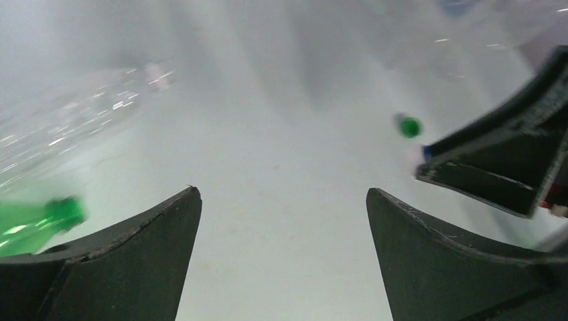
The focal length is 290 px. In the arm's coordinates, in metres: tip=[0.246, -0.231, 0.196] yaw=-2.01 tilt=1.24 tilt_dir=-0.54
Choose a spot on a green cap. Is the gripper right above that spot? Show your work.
Green cap: pixel (65, 210)
Where the gripper would land: (235, 232)
Offset right in the picture ≈ -0.154 m
Offset up in the picture ≈ 0.010 m
Picture right, in the arm's axes = (cos(yaw), sin(yaw)) = (cos(-2.01), sin(-2.01)) = (-0.425, -0.905)
Picture up, in the arm's axes = (-sin(yaw), cos(yaw)) = (0.905, -0.425)
Move = offset right × picture right + offset up × picture up = -0.154 × (-0.425, -0.905) + 0.010 × (0.905, -0.425) = (0.074, 0.135) m
Goal = tip + move = (0.246, -0.231) + (0.074, 0.135) = (0.320, -0.096) m
Distance to move = √(0.074² + 0.135²) = 0.154 m
Lined up (within 0.02 m)? 0.154 ≥ 0.02, so no
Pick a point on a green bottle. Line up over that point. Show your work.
Green bottle: pixel (30, 222)
Where the gripper would land: (235, 232)
Offset right in the picture ≈ -0.173 m
Offset up in the picture ≈ -0.002 m
Picture right, in the arm's axes = (cos(yaw), sin(yaw)) = (cos(-2.01), sin(-2.01)) = (-0.425, -0.905)
Picture up, in the arm's axes = (-sin(yaw), cos(yaw)) = (0.905, -0.425)
Move = offset right × picture right + offset up × picture up = -0.173 × (-0.425, -0.905) + (-0.002) × (0.905, -0.425) = (0.072, 0.157) m
Goal = tip + move = (0.246, -0.231) + (0.072, 0.157) = (0.318, -0.074) m
Distance to move = √(0.072² + 0.157²) = 0.173 m
Lined up before moving (within 0.02 m)? 0.173 ≥ 0.02, so no
